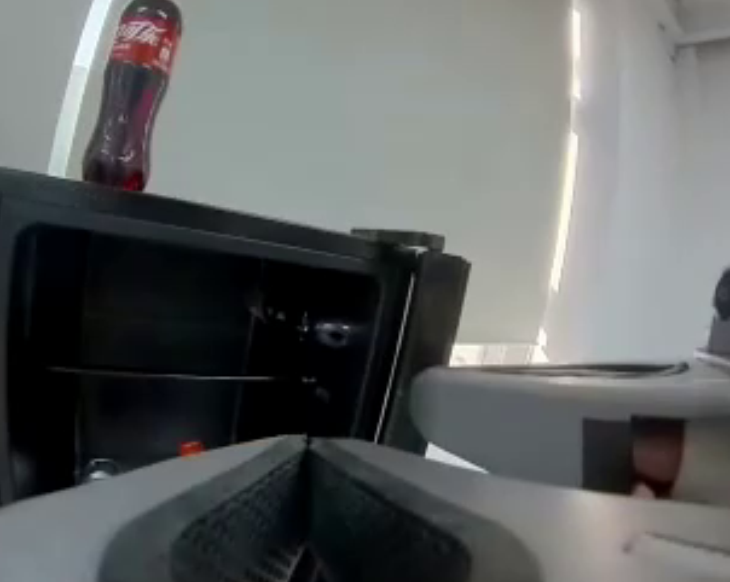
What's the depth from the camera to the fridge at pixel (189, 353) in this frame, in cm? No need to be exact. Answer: 56
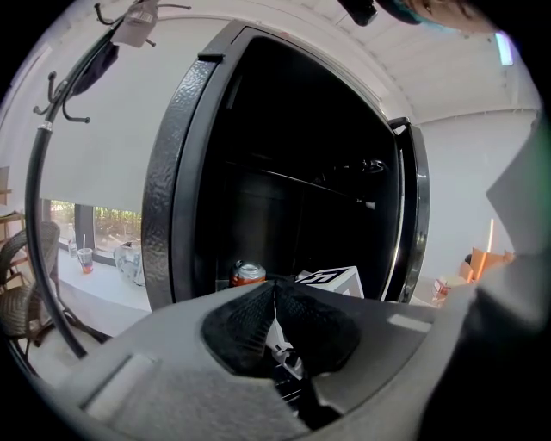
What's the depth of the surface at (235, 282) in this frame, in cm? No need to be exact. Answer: 20
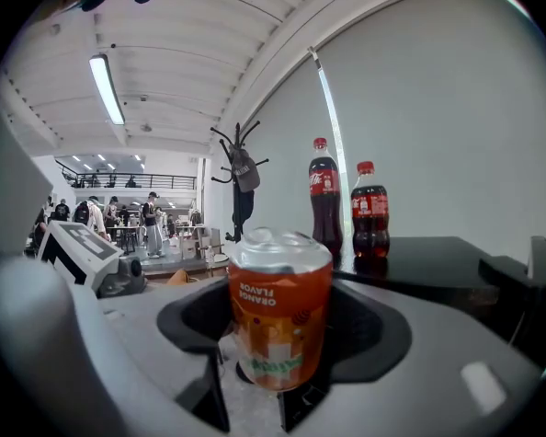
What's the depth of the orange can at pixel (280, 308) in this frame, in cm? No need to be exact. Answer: 6
